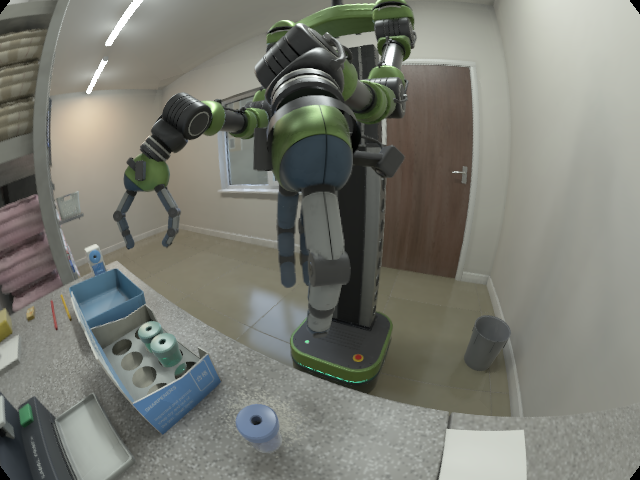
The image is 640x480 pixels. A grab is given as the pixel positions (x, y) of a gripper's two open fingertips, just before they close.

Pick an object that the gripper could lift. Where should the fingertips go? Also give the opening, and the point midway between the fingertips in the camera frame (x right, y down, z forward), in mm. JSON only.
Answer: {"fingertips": [[234, 444], [290, 422]], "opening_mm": 59, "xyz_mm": [-53, 180, 162]}

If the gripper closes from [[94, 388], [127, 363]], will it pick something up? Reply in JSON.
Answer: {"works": true}

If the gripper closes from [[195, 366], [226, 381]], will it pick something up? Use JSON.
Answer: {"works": false, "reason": "off_balance"}

